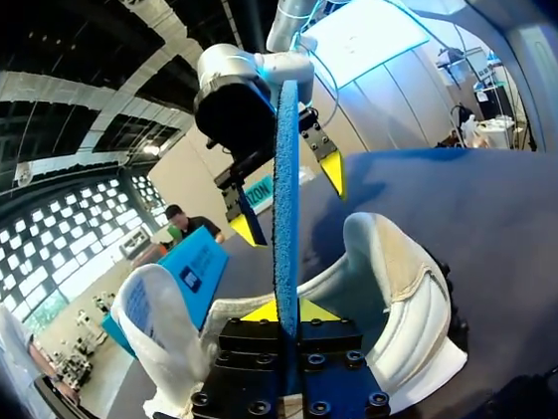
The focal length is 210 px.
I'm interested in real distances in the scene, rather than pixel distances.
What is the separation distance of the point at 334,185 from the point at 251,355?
0.14 meters

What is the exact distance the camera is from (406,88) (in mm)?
1801

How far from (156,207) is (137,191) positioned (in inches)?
40.22

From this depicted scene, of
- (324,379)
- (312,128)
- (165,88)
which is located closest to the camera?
(324,379)

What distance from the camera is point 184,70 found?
465.1 centimetres

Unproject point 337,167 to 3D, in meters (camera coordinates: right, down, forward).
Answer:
(0.049, -0.036, 0.170)

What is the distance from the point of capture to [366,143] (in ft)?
6.68

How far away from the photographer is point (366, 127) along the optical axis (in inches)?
78.43

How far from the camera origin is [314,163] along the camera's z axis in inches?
82.97

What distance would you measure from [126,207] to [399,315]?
27.206 feet

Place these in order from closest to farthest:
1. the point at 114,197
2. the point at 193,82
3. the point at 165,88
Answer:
the point at 165,88 < the point at 193,82 < the point at 114,197

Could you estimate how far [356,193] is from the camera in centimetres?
46.9

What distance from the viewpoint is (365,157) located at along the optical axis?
713 mm

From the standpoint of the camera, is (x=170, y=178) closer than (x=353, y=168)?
No

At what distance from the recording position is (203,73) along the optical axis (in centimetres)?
28.1

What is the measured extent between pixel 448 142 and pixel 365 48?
1527 mm

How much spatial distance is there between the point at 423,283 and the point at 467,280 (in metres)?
0.12

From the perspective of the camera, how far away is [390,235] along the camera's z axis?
8.1 centimetres

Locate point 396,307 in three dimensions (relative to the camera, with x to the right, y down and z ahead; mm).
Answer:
(45, 37, 65)

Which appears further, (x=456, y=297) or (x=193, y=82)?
(x=193, y=82)

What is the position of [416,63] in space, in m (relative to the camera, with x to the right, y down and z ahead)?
(1.626, -1.826, 1.684)

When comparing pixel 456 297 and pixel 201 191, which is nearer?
pixel 456 297

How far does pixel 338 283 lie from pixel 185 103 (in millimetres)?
7670
